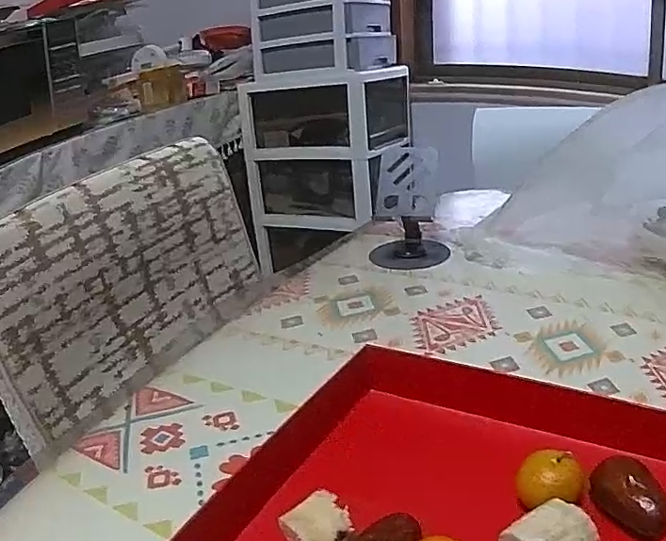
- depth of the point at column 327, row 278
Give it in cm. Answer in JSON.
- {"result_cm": 56.3}
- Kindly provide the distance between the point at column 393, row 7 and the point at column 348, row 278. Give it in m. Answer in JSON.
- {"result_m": 1.329}
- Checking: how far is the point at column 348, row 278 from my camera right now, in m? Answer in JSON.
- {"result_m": 0.558}
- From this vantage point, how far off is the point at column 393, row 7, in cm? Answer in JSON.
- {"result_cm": 161.0}
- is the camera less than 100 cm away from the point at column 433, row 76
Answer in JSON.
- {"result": false}
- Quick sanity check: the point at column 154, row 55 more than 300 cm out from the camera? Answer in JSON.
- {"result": false}
